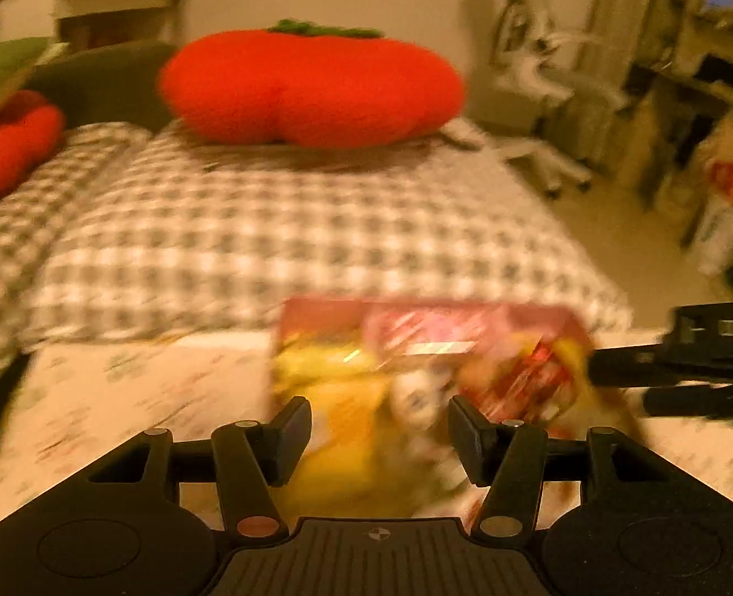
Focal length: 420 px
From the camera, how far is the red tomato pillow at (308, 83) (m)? ~0.336 m
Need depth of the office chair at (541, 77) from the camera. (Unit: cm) ~125.0 cm
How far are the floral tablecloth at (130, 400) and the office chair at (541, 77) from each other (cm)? ~154.2 cm
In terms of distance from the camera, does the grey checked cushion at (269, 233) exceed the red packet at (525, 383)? yes
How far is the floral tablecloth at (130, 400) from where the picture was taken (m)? ~0.257 m
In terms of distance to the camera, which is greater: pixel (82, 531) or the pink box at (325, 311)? the pink box at (325, 311)
